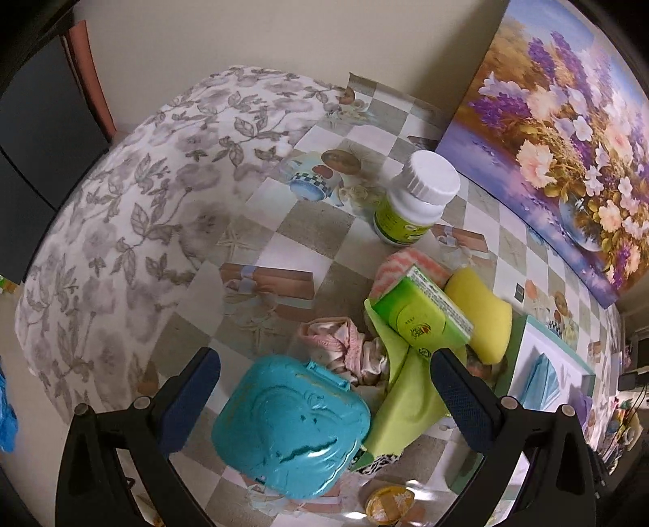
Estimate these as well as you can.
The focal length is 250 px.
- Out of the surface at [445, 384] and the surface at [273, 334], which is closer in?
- the surface at [445, 384]
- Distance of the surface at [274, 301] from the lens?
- 0.231 m
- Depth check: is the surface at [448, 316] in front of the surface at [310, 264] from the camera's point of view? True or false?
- true
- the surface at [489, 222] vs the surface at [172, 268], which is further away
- the surface at [489, 222]
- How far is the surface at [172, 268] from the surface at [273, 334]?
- 0.129 m
